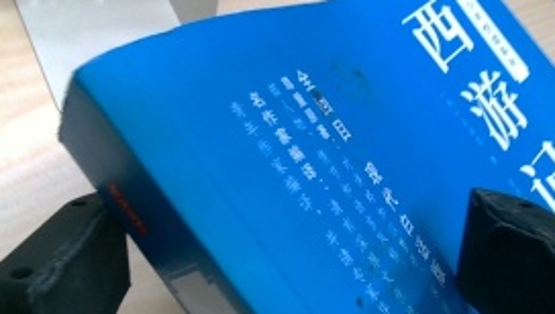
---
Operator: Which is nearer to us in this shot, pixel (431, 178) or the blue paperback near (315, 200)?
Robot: The blue paperback near (315, 200)
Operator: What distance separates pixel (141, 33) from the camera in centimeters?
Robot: Approx. 25.4 cm
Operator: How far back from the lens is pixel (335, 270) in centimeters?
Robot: Approx. 9.8 cm
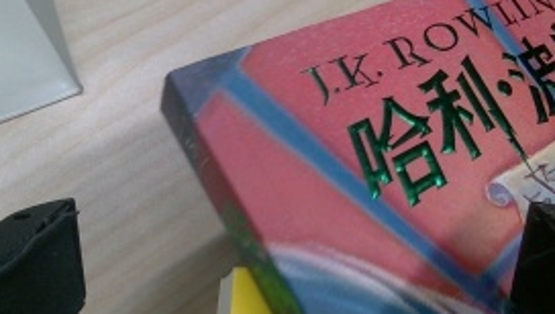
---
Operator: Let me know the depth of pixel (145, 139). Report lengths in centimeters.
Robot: Approx. 15.8 cm
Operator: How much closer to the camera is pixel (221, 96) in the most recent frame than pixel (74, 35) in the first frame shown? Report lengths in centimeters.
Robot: 13.6 cm
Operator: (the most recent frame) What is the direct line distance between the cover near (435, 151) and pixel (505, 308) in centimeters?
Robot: Approx. 4.0 cm
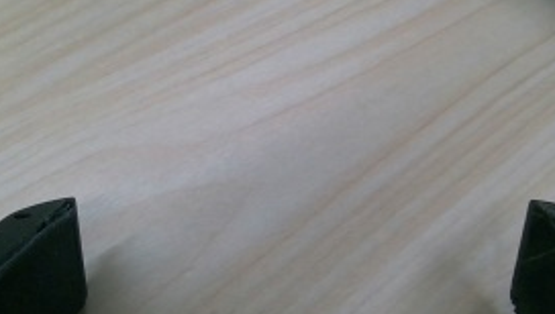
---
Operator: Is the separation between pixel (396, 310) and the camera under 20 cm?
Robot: Yes
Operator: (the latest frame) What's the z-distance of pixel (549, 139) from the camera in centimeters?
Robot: Approx. 12.5 cm
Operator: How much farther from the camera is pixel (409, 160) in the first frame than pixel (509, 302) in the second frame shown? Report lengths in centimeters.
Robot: 4.5 cm
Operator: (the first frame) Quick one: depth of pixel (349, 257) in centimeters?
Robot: Approx. 10.2 cm
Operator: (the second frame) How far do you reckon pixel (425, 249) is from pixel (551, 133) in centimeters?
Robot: Approx. 6.0 cm
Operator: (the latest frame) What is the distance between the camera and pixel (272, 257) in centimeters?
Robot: Approx. 10.2 cm
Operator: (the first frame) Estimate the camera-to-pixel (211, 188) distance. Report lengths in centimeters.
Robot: Approx. 9.1 cm
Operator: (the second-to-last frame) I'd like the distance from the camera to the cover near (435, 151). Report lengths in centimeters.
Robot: Approx. 11.0 cm
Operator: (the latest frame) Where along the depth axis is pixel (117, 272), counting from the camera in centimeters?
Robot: Approx. 9.8 cm
